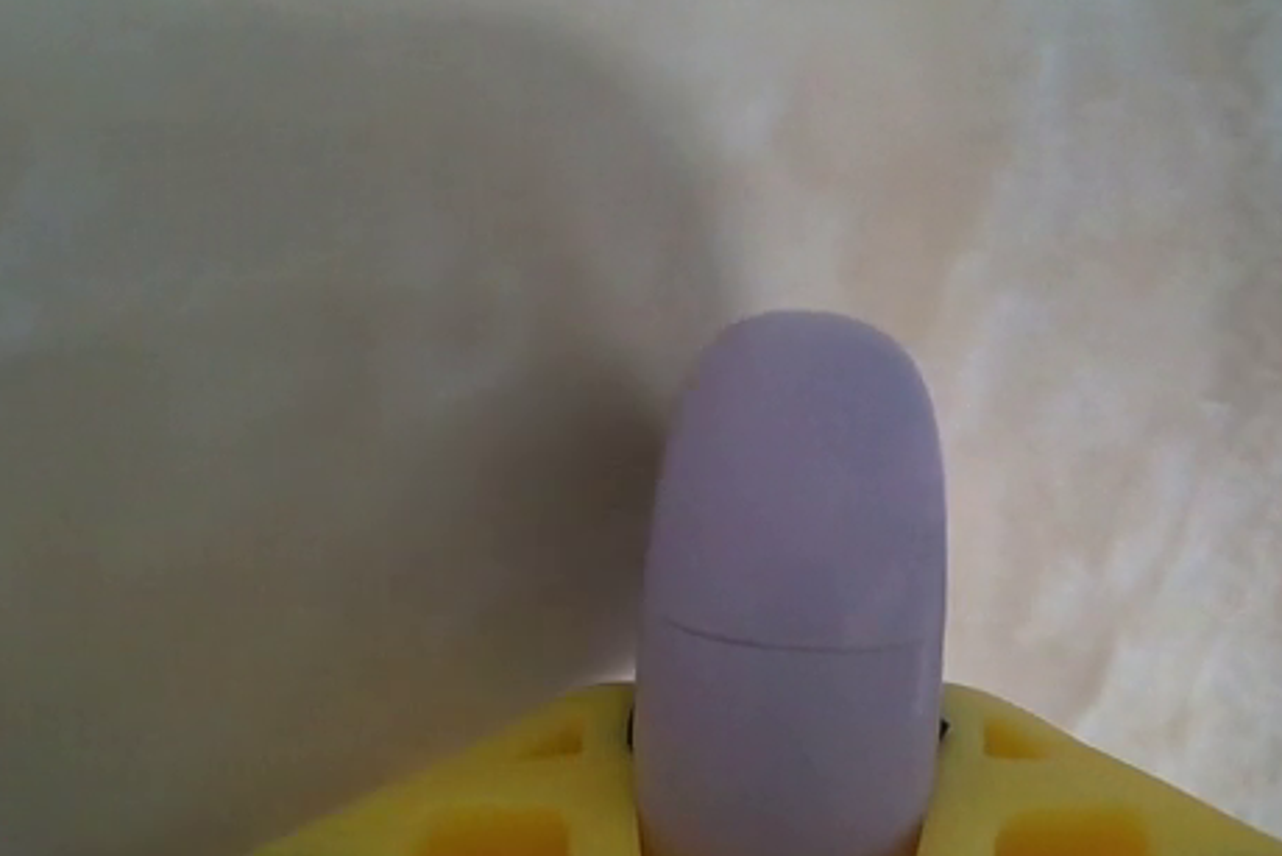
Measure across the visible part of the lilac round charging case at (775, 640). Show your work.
True span ≈ 2.1 cm
Opposite edges: (641, 633), (944, 649)
Span in pixels = sqrt((944 - 641)^2 + (649 - 633)^2) = 303 px
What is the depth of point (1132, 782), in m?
0.077
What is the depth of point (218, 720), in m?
0.077
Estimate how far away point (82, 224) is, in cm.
6.8
